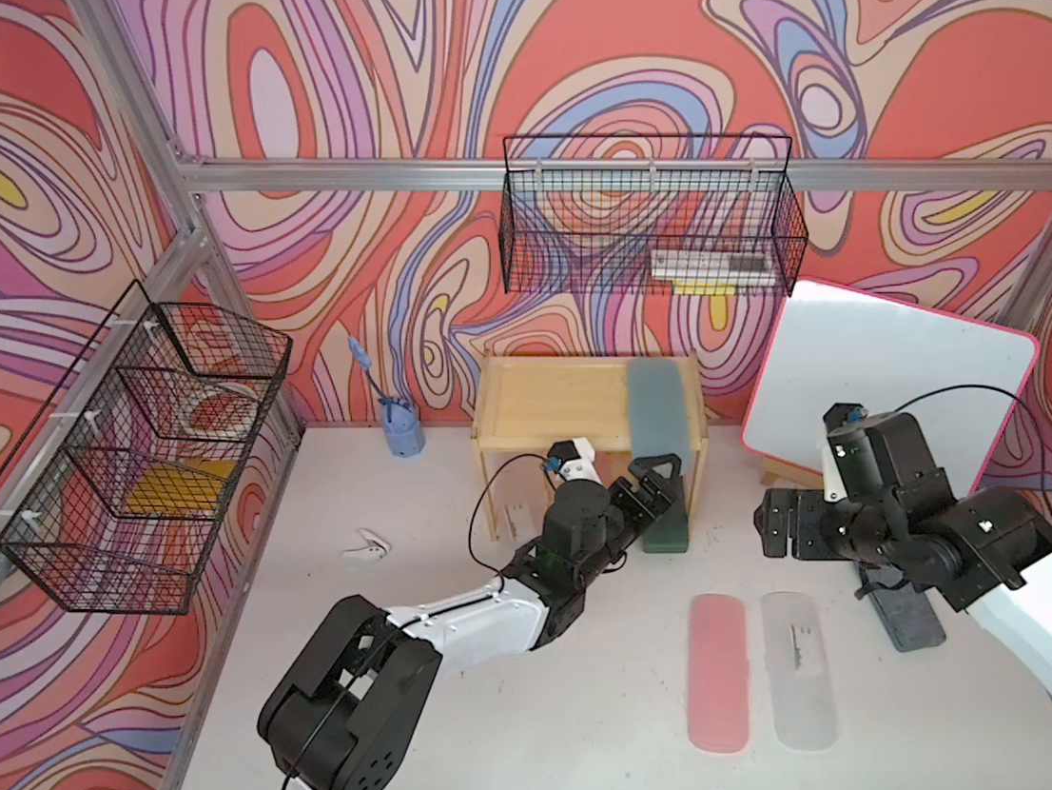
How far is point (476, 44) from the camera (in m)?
0.82
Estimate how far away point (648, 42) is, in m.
0.83
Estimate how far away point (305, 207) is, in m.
0.96
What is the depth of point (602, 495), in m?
0.71
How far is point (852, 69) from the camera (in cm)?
85.2
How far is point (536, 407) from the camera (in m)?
0.96
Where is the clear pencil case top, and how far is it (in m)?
(801, 685), 0.924 m
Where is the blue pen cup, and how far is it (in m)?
(403, 421), 1.130 m
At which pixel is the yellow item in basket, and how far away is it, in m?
(183, 490), 0.732 m
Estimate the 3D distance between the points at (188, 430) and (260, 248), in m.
0.33
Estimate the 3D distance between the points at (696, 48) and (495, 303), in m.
0.45
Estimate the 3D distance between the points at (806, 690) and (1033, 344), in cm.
55.8
